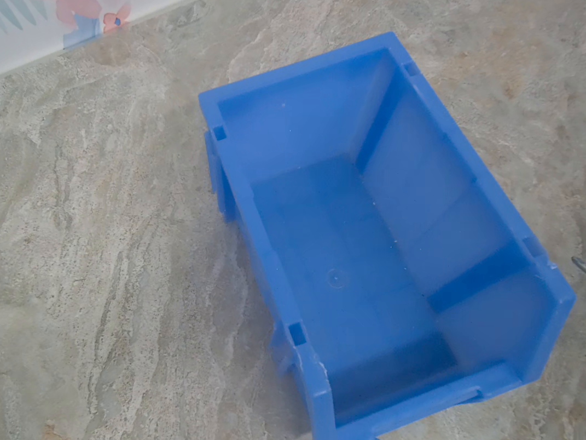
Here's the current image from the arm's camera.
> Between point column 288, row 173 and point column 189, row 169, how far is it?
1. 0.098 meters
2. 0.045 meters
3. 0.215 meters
1.
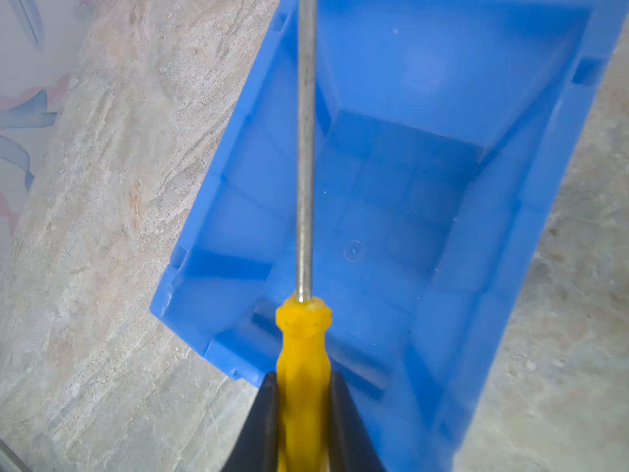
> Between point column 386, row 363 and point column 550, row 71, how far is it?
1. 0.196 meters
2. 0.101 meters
1.
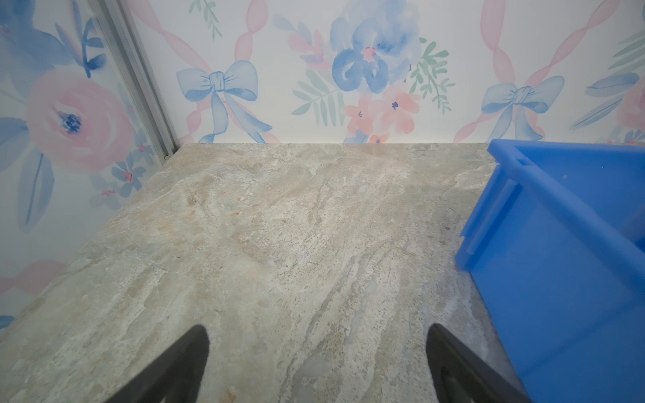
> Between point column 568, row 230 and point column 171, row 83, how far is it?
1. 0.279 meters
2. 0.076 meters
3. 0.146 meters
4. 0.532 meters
4.
